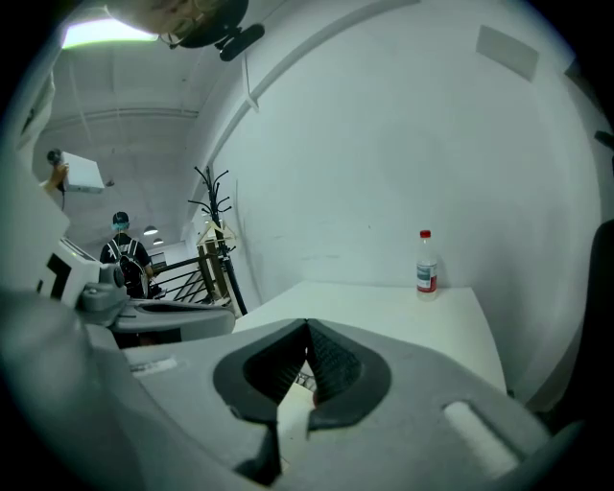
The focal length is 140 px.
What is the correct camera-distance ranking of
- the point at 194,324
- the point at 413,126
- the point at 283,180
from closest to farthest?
the point at 194,324
the point at 413,126
the point at 283,180

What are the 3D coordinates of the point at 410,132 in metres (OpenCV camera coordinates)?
(0.377, -0.405, 0.381)

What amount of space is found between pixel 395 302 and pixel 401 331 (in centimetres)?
14.6

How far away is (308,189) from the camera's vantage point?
0.733 m

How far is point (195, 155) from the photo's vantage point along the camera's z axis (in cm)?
205.2

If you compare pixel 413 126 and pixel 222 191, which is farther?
pixel 222 191

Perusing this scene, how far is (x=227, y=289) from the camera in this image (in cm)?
285.0

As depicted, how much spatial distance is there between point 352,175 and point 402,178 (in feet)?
0.667

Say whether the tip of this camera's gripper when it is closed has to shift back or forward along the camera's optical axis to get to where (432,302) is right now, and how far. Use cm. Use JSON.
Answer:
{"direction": "forward", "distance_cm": 26.2}

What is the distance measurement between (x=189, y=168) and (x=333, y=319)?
12.812ft

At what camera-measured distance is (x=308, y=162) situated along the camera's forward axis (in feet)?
2.280

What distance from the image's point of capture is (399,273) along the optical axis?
0.523 m

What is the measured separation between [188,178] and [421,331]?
13.879 feet

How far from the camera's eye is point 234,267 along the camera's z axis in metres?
1.675

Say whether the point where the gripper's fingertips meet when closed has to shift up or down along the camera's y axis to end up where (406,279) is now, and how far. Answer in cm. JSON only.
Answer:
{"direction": "down", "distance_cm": 9.1}

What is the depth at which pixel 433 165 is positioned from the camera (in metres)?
0.366

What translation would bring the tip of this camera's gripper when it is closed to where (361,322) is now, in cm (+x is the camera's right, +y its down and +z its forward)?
(17.9, 19.5, 30.0)

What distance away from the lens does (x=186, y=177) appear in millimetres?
2799

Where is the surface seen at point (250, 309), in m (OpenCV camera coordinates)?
(-0.695, 0.821, 1.660)

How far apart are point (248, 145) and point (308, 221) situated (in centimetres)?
87.2

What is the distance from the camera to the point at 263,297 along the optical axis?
1.330 meters

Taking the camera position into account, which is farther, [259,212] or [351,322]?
[259,212]

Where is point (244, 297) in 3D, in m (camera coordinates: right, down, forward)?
(-0.794, 0.689, 1.704)

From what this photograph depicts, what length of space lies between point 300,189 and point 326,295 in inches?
22.34

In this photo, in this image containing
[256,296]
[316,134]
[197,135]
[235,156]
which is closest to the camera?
[316,134]

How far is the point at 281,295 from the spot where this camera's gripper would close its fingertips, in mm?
674

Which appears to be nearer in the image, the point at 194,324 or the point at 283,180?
the point at 194,324
